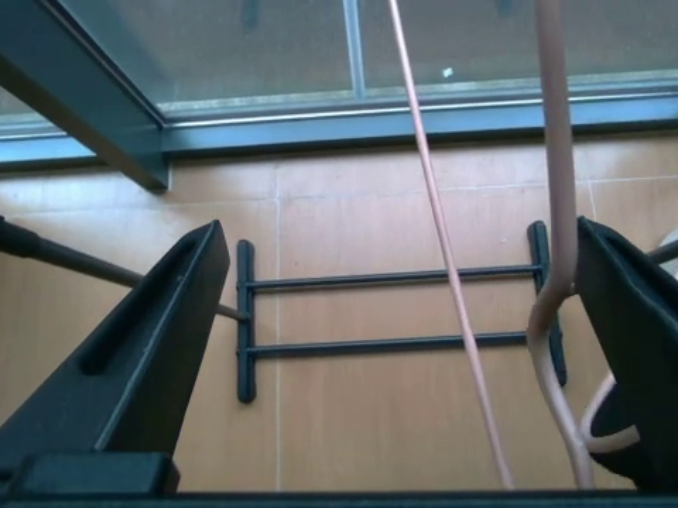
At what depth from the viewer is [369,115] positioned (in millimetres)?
1207

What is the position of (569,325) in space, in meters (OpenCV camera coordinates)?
(0.563, 0.174, 1.085)

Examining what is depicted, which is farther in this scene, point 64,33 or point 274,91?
point 274,91

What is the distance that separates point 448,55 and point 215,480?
43.93 inches

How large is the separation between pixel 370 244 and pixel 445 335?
29.3 cm

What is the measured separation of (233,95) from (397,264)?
590 millimetres

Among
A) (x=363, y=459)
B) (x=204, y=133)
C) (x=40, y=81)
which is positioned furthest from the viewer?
(x=204, y=133)

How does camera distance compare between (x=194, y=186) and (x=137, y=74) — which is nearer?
(x=137, y=74)

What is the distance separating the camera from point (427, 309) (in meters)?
1.128

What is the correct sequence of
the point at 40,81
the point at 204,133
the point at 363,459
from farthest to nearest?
1. the point at 204,133
2. the point at 363,459
3. the point at 40,81

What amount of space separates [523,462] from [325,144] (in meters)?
0.915

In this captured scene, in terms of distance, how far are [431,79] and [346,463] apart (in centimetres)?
93.9

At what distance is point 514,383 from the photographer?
3.498 ft

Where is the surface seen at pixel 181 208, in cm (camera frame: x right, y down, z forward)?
(-42.0, -12.3, 125.9)

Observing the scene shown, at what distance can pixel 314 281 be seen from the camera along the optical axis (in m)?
1.149

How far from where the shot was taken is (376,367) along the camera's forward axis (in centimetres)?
110.7

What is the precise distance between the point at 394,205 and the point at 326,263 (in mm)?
233

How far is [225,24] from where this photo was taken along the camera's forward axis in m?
0.932

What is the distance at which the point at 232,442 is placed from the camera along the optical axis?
1096 millimetres

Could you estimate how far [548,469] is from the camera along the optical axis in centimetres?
101.4

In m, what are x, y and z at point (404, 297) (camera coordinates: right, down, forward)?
(0.164, 0.107, 1.140)

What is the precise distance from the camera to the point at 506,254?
1140mm

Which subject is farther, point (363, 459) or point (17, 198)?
point (17, 198)
